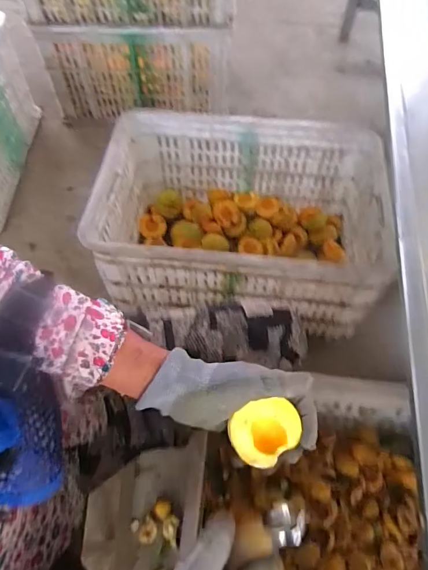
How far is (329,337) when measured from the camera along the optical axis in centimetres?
83.2

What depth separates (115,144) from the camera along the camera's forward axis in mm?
755

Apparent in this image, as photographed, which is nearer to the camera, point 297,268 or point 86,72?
point 297,268

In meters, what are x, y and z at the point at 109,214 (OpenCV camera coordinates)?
(-0.197, -0.132, 0.757)

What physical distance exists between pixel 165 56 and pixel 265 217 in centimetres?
51.5

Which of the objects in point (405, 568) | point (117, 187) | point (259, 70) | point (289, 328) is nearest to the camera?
point (289, 328)

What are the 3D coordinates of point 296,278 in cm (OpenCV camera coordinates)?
(13.5, -1.0, 66.1)

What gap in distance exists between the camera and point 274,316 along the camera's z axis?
48.8cm

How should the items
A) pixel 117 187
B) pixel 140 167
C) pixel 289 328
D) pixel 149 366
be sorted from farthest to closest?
1. pixel 140 167
2. pixel 117 187
3. pixel 289 328
4. pixel 149 366

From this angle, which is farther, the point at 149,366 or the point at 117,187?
the point at 117,187

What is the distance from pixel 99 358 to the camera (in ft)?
1.119

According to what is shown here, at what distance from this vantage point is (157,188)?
0.986 m

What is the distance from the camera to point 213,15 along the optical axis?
3.166 feet

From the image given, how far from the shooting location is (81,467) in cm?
43.4

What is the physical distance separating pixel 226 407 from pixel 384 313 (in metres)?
0.487

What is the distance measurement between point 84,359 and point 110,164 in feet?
1.617

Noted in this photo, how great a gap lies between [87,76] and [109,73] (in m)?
0.065

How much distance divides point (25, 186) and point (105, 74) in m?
0.370

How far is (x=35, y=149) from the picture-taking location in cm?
112.9

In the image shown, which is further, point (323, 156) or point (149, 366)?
point (323, 156)

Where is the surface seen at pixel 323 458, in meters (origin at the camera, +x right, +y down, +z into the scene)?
(0.174, 0.275, 0.640)

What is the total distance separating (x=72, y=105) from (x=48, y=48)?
0.173 metres

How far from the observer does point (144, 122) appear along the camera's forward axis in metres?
0.814
